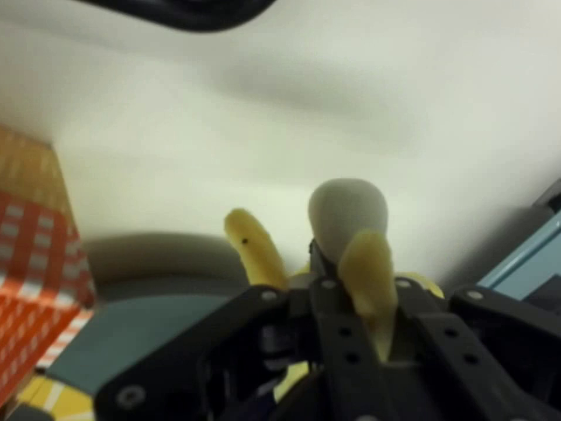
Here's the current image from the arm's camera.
The range from the camera to the surface at (275, 126) is 8.9 inches.
The distance between the camera and the surface at (405, 116) comes out to 9.4 inches.
The surface at (224, 326) lies at roughly 4.2 inches from the camera.
In camera coordinates, the surface at (443, 324) has a depth of 4.0 inches.
Of the surface at (494, 314) and the surface at (481, 126), the one nearer the lens is the surface at (494, 314).
A straight line from the surface at (224, 326) to the surface at (481, 126) would be 8.4 inches long.
